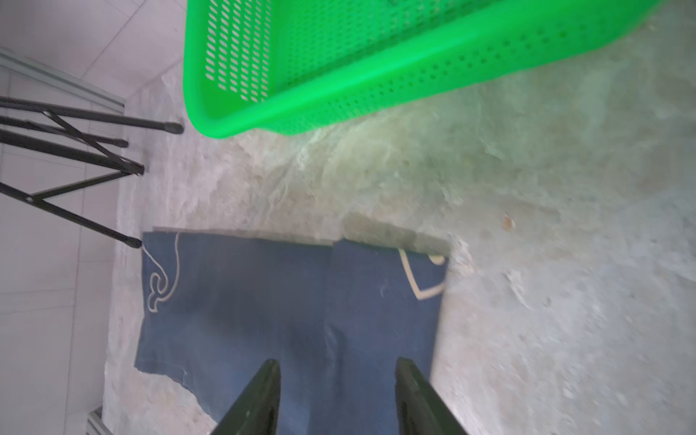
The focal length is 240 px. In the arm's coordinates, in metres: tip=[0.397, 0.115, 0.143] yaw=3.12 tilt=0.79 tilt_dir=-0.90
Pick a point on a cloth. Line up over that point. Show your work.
Cloth: at (250, 301)
Spot straight below the gripper: (424, 307)
Gap right in the picture ≈ -0.227 m
Gap up in the picture ≈ -0.019 m (as if seen from straight overhead; perspective puts the point's pixel above the landing spot)
Picture right, in the arm's axes = (cos(yaw), sin(yaw)) = (cos(3.12), sin(3.12)) = (-1.000, 0.022)
Picture up, in the arm's axes = (-sin(yaw), cos(yaw)) = (-0.022, -1.000)
Move = gap right × picture right + gap up × picture up = -0.227 × (-1.000, 0.022) + (-0.019) × (-0.022, -1.000) = (0.227, 0.014) m
Target = tip + move = (0.397, 0.115) + (0.227, 0.014) = (0.624, 0.129) m
Distance to move = √(0.227² + 0.014²) = 0.227 m
Lined up to begin with (within 0.02 m)? 0.227 ≥ 0.02, so no
